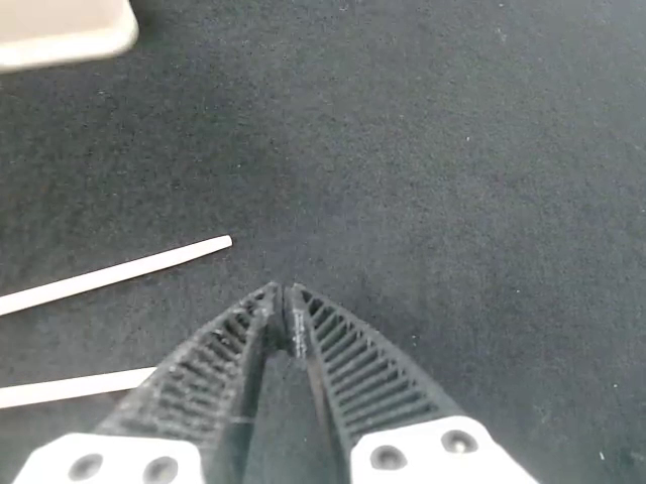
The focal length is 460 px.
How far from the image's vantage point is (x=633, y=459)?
7.14 inches

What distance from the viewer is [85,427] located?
0.147m

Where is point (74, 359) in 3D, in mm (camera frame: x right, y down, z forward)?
(-82, 41, 155)

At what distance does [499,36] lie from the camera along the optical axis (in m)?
0.268

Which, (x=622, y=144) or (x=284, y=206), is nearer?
(x=284, y=206)

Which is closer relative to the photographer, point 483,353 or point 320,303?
point 320,303

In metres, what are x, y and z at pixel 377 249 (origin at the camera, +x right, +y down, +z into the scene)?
(0.026, 0.005, 0.196)

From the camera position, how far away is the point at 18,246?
0.544 ft

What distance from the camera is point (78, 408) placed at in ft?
0.489

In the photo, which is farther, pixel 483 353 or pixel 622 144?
pixel 622 144

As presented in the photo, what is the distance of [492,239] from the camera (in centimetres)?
21.0

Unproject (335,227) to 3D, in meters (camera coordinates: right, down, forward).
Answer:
(0.008, -0.004, 0.196)

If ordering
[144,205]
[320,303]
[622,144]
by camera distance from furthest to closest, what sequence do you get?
[622,144] → [144,205] → [320,303]

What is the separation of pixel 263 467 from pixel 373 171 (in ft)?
0.424

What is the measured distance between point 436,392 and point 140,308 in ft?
0.378

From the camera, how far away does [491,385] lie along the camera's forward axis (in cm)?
18.2

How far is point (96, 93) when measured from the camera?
0.198m

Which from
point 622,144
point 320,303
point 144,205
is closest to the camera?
point 320,303

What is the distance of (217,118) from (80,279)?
89 millimetres

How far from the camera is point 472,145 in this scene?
0.755 feet

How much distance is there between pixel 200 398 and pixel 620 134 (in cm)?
26.8

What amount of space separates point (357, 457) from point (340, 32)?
221 millimetres

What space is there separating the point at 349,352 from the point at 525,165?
17.4 cm
